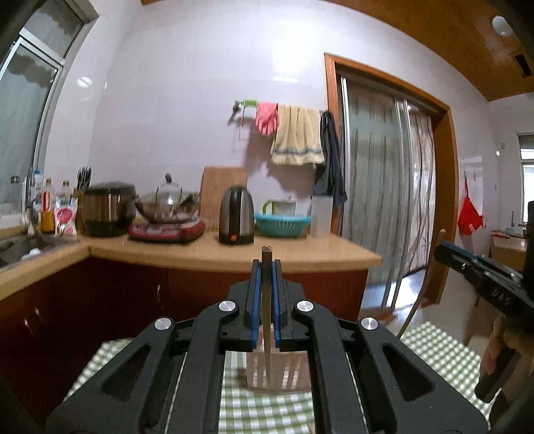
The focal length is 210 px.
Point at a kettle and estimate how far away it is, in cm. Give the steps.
Location: (236, 215)
Edges: (235, 244), (238, 185)
Size in pixels = sqrt((238 - 235)^2 + (244 - 185)^2) = 59 px
Actual size: about 22.6 cm
Distance = focal length * actual size / size in pixels = 210 * 22.6 / 59 = 80.4 cm
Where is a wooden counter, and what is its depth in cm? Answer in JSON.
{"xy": [234, 254], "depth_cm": 68.0}
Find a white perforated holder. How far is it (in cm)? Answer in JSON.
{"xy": [287, 376], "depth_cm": 29.0}
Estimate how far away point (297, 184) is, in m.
1.208
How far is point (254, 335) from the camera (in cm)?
6.6
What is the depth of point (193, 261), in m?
0.606
